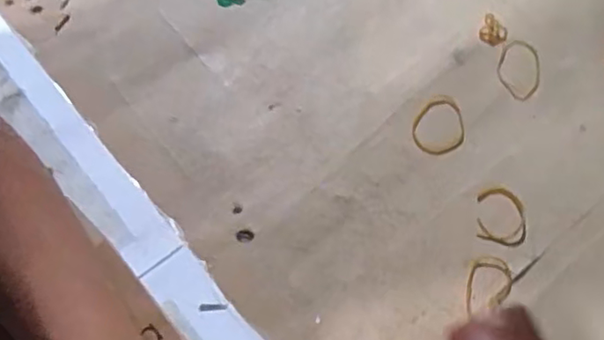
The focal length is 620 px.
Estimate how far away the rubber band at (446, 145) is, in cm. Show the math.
Endpoints: (439, 96), (439, 155)
Actual size ≈ 4.3 cm
Size in pixels = 155 − 96 = 59 px
Distance = focal length × actual size / size in pixels = 620 × 4.3 / 59 = 45.2 cm
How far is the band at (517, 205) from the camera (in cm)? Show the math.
Endpoints: (502, 187), (502, 245)
Actual size ≈ 3.9 cm
Size in pixels = 245 − 187 = 58 px
Distance = focal length × actual size / size in pixels = 620 × 3.9 / 58 = 41.7 cm
